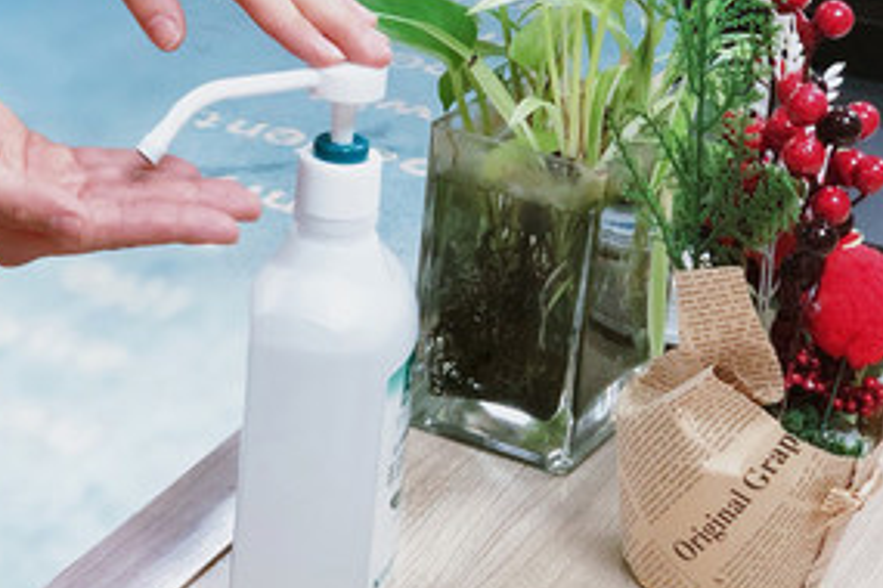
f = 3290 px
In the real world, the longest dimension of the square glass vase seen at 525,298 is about 0.15 metres.
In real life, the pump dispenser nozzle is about 0.10 metres long.
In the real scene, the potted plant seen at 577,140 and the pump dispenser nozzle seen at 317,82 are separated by 0.19 metres, point to point.
